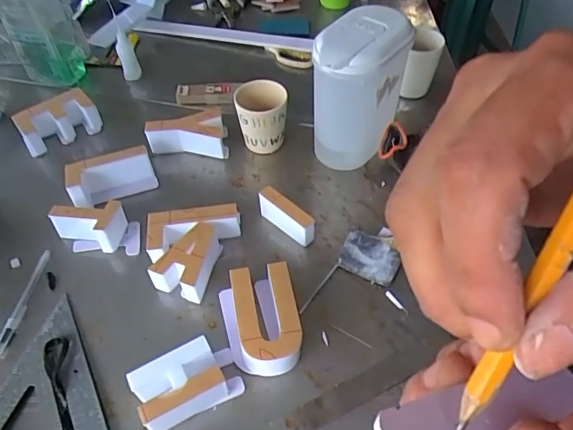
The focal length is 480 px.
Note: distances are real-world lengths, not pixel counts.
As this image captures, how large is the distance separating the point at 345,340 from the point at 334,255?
11.5 cm

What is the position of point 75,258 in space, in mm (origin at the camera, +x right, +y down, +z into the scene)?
(-275, 56, 619)

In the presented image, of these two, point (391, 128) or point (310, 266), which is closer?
point (310, 266)

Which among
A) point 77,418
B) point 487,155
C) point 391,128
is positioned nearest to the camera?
point 487,155

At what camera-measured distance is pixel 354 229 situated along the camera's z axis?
0.610 meters

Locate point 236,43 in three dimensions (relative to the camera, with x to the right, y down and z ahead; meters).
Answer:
(-0.098, -0.339, 0.942)

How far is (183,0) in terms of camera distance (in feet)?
3.395

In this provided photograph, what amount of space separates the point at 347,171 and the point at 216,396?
1.182 ft

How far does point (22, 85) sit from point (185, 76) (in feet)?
0.985

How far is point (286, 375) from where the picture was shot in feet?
1.653

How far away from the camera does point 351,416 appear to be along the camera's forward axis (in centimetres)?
47.5

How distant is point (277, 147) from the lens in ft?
2.384

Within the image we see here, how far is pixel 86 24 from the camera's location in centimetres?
104.0

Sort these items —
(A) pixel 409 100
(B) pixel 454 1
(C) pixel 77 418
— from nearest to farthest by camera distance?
(C) pixel 77 418
(A) pixel 409 100
(B) pixel 454 1

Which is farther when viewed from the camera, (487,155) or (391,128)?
(391,128)

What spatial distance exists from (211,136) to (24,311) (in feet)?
1.093

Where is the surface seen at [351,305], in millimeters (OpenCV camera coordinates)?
(75, 105, 555)

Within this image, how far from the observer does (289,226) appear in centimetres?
60.6

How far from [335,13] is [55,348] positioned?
882 millimetres

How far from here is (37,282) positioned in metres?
0.590

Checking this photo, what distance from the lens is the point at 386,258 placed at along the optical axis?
1.912 feet

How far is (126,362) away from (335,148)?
0.381 m

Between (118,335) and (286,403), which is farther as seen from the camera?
(118,335)
